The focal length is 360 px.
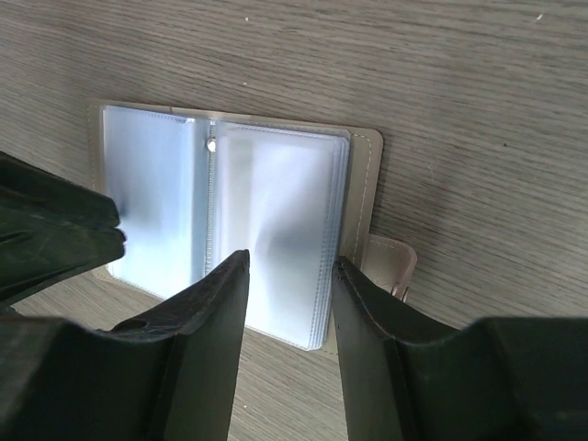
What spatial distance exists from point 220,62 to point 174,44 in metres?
0.028

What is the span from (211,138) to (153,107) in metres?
0.044

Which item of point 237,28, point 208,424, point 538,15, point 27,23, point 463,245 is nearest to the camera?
point 208,424

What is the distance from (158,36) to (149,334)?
15.8 centimetres

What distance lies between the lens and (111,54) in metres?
0.188

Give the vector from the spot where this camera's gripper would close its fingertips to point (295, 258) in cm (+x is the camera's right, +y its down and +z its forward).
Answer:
(0.3, -0.1, 0.6)

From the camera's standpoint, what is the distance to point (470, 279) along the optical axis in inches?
5.25

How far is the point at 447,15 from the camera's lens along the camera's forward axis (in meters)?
0.119

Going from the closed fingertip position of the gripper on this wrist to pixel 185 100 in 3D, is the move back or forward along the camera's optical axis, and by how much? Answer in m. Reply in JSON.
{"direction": "forward", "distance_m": 0.024}

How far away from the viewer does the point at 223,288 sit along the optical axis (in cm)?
10.3

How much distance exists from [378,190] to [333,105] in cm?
3.8

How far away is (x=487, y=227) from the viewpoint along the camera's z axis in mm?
127

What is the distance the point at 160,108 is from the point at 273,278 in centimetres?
10.2

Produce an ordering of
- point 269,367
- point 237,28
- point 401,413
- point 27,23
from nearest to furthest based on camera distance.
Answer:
1. point 401,413
2. point 237,28
3. point 269,367
4. point 27,23

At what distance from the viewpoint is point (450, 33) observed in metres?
0.119

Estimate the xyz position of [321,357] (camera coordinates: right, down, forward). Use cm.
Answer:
(1.2, 6.5, 17.1)

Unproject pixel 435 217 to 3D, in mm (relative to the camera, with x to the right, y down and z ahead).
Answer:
(52, -1, 134)

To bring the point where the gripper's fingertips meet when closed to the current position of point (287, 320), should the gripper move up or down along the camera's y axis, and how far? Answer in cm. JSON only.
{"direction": "down", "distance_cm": 2.8}

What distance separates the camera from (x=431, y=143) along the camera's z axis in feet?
0.424

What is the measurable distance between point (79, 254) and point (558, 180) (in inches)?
7.21

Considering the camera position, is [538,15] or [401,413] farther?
[538,15]

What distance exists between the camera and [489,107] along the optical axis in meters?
0.119

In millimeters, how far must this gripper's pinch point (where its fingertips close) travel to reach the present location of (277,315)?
32

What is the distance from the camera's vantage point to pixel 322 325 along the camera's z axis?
161 mm

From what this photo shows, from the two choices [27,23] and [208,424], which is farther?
[27,23]

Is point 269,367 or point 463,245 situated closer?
point 463,245

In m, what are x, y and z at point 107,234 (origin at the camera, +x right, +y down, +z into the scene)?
(-0.083, 0.006, 0.158)
